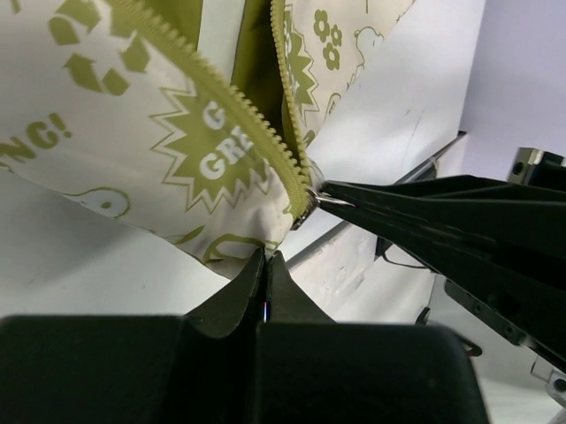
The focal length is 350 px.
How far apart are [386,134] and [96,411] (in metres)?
0.41

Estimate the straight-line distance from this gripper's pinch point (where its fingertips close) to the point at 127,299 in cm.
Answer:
9.4

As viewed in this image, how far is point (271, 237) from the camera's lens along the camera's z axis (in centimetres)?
13.9

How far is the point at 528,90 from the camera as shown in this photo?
0.59 m

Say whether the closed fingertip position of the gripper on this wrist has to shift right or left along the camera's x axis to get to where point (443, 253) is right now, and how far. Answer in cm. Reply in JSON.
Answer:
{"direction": "right", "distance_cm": 6.3}

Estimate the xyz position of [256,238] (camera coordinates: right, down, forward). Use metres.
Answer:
(-0.010, 0.010, 0.139)

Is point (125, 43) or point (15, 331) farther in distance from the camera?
point (125, 43)

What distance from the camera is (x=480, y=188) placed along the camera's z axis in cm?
14.8

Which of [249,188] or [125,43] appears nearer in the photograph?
[125,43]

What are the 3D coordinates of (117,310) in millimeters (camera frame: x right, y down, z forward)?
(-89, 52, 186)

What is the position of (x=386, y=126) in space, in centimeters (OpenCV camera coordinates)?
(11.8, -9.9, 39.0)

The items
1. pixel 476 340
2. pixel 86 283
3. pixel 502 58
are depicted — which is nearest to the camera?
pixel 86 283

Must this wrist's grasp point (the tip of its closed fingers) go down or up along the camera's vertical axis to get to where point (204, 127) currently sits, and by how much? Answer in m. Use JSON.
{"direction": "up", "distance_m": 0.050}

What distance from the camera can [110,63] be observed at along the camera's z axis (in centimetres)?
11.0

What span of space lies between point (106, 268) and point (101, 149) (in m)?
0.08

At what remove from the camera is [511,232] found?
0.11 metres

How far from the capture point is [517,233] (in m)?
0.11

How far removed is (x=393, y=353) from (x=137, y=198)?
0.12 m

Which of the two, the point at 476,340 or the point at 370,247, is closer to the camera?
the point at 370,247

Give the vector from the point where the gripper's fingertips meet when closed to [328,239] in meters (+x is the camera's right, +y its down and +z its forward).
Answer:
(0.054, 0.008, 0.204)

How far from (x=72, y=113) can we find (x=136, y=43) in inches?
1.21

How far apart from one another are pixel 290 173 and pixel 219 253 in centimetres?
4.4

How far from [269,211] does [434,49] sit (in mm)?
416

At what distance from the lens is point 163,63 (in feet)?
0.39

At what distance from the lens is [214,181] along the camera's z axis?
134 mm

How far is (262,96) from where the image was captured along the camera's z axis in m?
0.20

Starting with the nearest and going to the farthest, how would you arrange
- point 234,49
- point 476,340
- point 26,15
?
1. point 26,15
2. point 234,49
3. point 476,340
